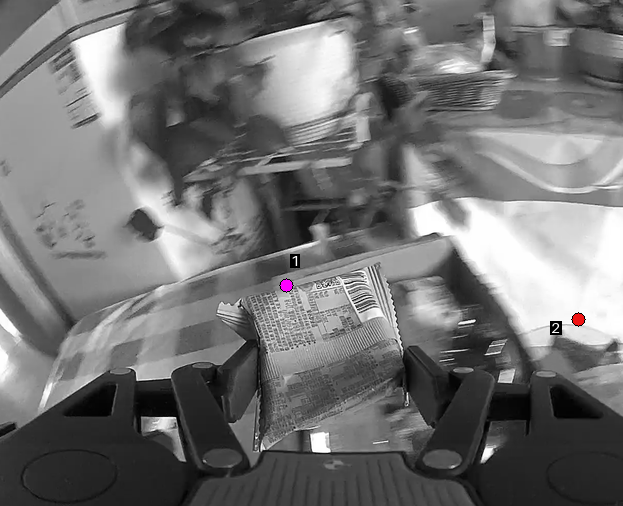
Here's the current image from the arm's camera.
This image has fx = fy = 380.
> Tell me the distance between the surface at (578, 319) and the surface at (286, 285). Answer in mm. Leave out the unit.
519
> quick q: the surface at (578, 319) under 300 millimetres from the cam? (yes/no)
no
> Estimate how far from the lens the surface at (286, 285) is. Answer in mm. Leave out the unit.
381
